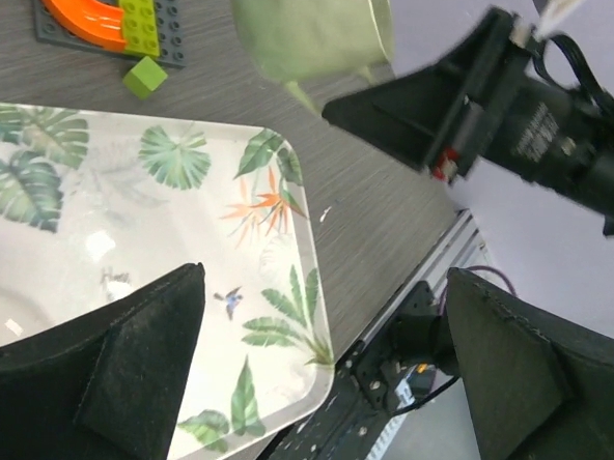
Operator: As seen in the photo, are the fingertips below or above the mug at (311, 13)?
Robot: below
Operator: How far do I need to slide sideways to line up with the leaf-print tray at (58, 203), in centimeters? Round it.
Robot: left by 21
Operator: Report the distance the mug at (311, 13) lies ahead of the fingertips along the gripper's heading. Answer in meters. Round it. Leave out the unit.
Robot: 0.17
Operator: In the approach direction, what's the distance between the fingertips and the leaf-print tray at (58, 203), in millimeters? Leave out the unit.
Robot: 148
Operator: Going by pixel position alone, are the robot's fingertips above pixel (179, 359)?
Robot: yes
